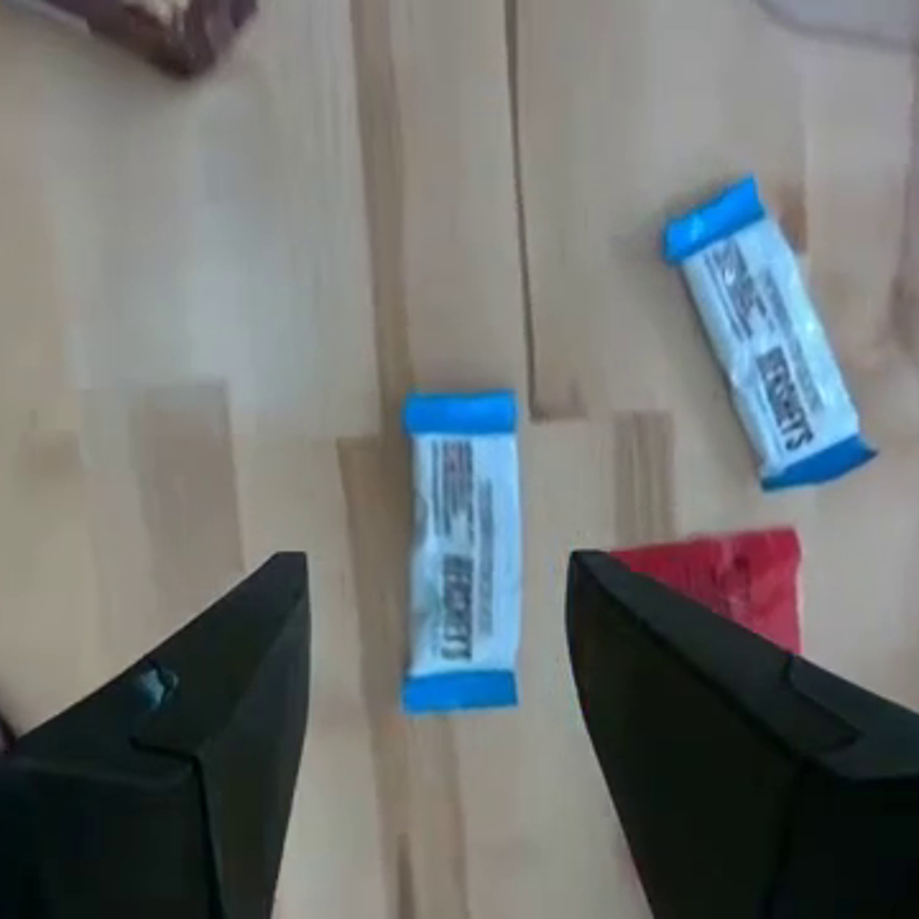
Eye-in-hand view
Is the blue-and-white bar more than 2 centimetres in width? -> Yes.
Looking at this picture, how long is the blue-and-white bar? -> 9.3 centimetres.
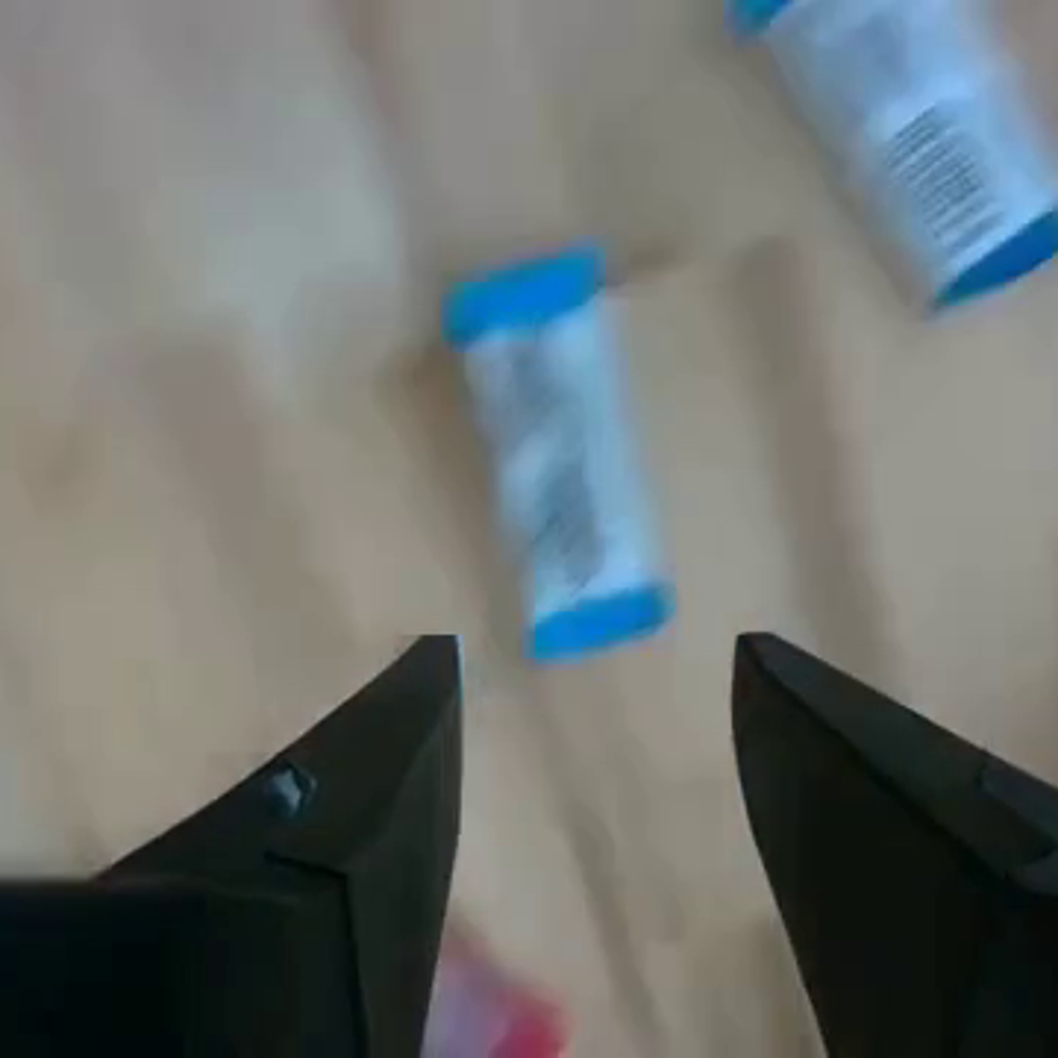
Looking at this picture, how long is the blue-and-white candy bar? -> 9.4 centimetres.
